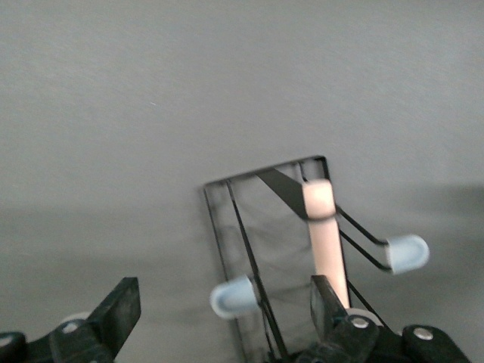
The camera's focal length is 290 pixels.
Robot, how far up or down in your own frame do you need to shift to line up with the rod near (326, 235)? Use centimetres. 3.8 up
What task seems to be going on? Handling a black wire rack
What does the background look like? A plain grey surface
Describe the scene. A black wire rack with two pale, rounded tips and a light pinkish cylinder sits against a plain grey surface. Black gripper parts with visible screws reach in from the bottom of the view, close to the rack. Soft shadows fall across the grey background.
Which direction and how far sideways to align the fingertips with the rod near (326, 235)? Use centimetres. 5.2 to the right
